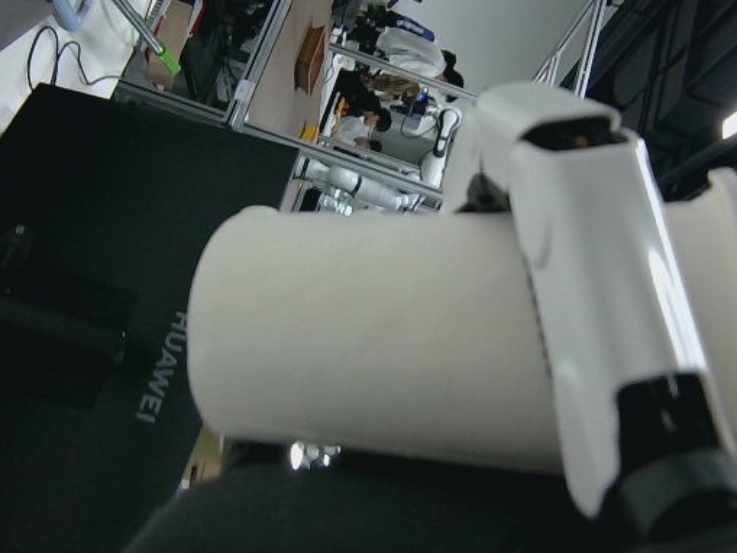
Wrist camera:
Could you estimate how far the spot at pixel <603, 148> is from the camera, in inches?
4.0
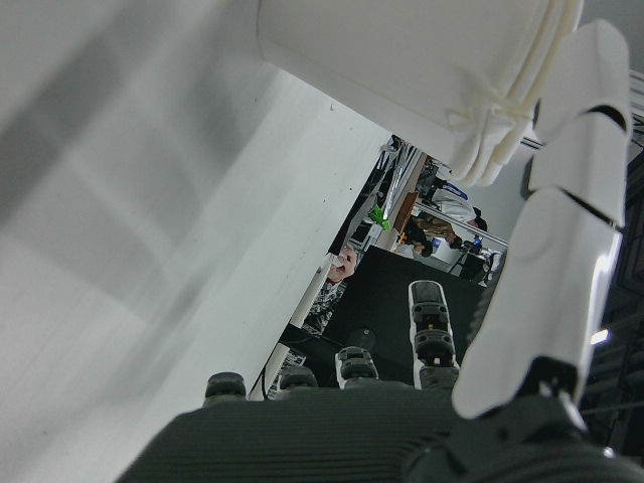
Could you estimate how far the spot at pixel <190, 73> is from the camera, in inches?
6.8
